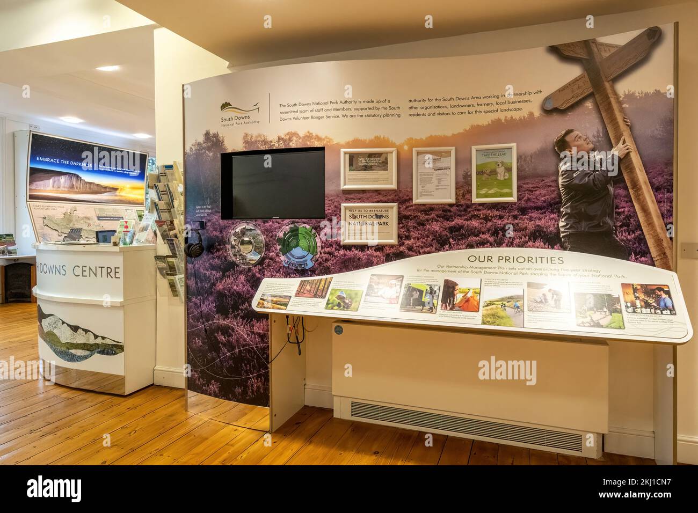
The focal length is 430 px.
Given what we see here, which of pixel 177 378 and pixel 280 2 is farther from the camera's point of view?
pixel 177 378

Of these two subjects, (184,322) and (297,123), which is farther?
(184,322)

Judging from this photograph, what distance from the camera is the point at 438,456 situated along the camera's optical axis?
8.40ft

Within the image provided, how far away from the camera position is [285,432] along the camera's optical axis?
286cm

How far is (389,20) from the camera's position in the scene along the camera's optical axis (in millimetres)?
2672

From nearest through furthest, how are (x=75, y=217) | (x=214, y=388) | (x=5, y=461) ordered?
(x=5, y=461)
(x=214, y=388)
(x=75, y=217)

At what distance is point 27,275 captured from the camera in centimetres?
738

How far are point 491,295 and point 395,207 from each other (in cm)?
81

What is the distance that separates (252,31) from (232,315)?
76.5 inches

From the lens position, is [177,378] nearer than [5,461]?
No

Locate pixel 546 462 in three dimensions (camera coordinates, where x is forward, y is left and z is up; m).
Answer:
(2.49, -1.15, -1.20)

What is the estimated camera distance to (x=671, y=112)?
228 centimetres

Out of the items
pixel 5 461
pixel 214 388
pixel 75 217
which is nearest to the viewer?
pixel 5 461

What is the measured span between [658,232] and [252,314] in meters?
2.52

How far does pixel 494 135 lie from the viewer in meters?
2.57

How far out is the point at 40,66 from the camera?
4332 mm

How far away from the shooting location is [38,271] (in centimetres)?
389

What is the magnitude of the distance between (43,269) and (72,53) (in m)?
2.03

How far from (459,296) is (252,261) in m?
1.45

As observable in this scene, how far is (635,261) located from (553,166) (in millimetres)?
685

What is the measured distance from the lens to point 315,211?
290cm

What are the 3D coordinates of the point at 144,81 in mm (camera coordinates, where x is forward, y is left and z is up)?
(5422, 2590, 2223)

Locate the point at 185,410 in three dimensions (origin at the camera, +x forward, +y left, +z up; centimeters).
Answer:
(324, 124, -116)
